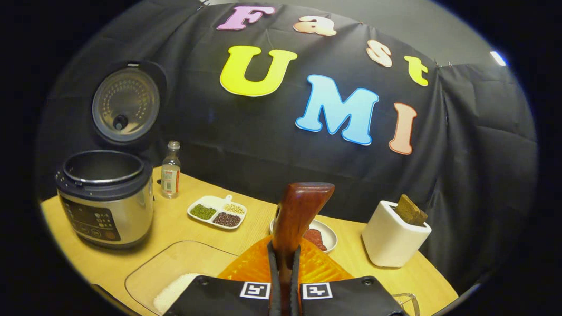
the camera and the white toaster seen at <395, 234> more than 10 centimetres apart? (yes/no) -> yes
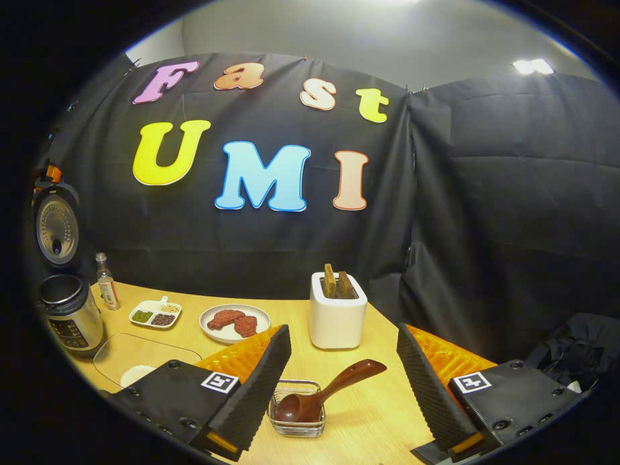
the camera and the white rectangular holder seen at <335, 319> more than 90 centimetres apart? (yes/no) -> no
